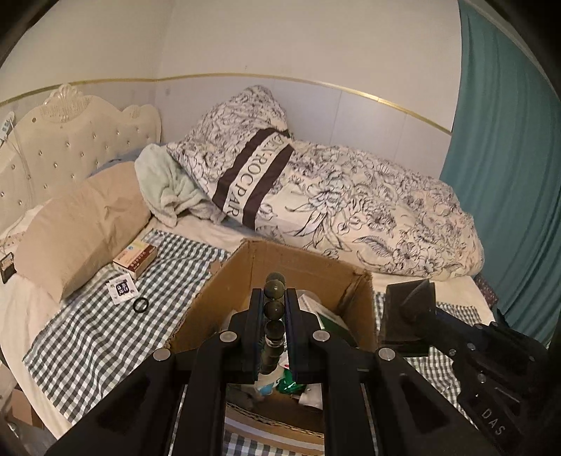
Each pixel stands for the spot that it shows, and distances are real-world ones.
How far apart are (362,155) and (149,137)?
1421mm

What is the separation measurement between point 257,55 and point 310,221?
1.180 m

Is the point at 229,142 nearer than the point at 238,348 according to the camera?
No

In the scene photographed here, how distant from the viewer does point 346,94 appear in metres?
0.966

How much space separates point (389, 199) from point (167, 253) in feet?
2.388

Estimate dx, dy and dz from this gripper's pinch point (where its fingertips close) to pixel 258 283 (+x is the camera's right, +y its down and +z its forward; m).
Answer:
(-0.026, 0.052, 0.302)

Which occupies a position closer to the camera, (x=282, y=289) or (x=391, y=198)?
(x=282, y=289)

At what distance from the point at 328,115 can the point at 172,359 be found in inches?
51.42

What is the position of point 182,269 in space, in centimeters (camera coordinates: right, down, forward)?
(-21.3, 6.9, 48.2)

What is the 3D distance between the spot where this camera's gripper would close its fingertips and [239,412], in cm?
12.1

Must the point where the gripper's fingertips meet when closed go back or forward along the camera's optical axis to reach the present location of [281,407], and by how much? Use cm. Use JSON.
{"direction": "forward", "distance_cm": 12.9}

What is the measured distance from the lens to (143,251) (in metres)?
0.474

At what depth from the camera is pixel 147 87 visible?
1.108m

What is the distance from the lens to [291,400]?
271mm

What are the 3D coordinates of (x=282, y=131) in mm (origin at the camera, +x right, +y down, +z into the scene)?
(42, -420, 755)

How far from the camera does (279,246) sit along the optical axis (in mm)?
377

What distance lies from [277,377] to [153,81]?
6.216 feet

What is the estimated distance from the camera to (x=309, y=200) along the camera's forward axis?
21.69 inches

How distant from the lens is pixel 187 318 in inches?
8.82

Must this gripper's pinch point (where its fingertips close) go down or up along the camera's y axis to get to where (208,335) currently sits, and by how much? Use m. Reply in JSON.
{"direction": "down", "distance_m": 0.105}

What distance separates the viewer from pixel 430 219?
625mm

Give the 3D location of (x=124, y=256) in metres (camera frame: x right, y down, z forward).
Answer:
(-0.356, 0.038, 0.435)

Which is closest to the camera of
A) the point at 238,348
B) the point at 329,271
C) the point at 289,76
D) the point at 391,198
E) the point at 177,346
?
the point at 238,348

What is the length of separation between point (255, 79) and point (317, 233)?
43.56 inches

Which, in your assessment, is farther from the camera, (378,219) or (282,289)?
(378,219)

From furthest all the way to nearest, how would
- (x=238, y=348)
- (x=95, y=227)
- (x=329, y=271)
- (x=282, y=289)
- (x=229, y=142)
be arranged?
1. (x=229, y=142)
2. (x=95, y=227)
3. (x=329, y=271)
4. (x=282, y=289)
5. (x=238, y=348)

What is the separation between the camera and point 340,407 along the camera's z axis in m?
0.046
